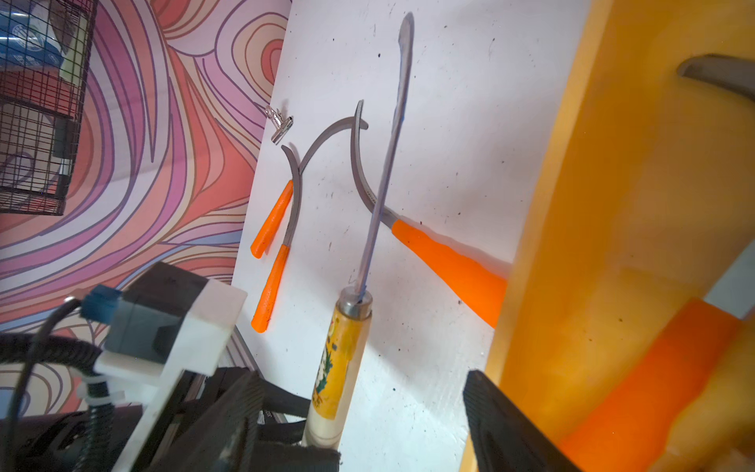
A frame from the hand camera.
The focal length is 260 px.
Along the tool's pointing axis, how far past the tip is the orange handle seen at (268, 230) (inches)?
13.4 inches ahead.
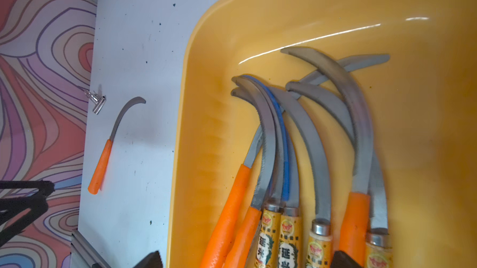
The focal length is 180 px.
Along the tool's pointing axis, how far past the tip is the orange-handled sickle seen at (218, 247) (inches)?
3.5 inches ahead.
